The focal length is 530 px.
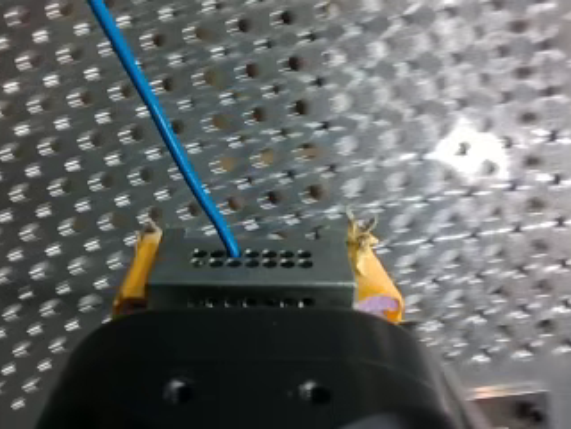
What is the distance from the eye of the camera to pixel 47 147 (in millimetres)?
251

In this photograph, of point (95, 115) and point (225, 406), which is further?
point (95, 115)

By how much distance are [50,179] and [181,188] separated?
64mm

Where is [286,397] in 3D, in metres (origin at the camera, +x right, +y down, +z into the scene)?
(0.000, 0.024, 0.071)

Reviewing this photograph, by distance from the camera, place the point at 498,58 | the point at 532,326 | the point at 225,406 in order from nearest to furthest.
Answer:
the point at 225,406 → the point at 498,58 → the point at 532,326

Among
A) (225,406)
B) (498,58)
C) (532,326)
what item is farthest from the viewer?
(532,326)

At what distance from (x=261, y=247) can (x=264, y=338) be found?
36 millimetres

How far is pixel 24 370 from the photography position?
0.27 meters

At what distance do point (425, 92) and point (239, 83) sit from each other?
0.08 metres

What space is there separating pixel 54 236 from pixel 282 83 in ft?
0.44

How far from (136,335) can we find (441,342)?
0.708 ft

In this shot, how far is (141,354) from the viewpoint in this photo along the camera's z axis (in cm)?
7.7

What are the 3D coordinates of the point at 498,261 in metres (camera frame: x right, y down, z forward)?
(0.100, 0.022, 0.260)

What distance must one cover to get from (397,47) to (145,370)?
0.672ft

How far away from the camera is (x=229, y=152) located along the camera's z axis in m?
0.25

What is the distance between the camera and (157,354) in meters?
0.08

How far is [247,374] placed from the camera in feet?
0.24

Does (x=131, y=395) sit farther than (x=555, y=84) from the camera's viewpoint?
No

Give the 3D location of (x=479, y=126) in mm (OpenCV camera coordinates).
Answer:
(87, -40, 248)

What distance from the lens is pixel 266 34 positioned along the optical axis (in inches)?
9.47

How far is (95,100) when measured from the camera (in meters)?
0.25

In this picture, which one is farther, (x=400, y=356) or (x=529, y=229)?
(x=529, y=229)

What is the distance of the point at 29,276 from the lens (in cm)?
26.2
